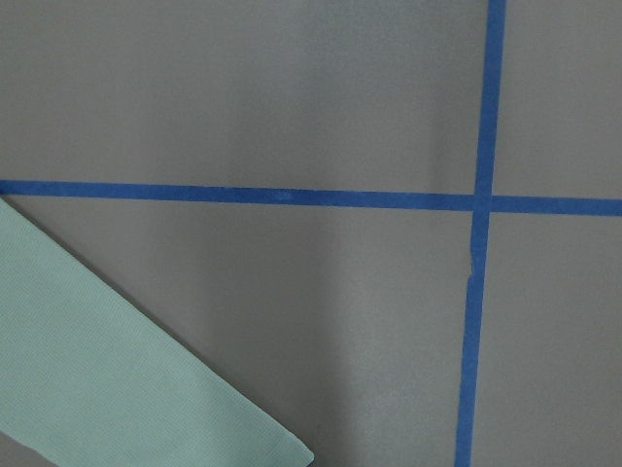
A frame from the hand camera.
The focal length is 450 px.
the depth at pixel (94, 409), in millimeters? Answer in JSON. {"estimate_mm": 313}
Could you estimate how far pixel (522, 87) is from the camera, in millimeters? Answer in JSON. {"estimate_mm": 259}
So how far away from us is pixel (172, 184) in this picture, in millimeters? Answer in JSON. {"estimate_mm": 290}
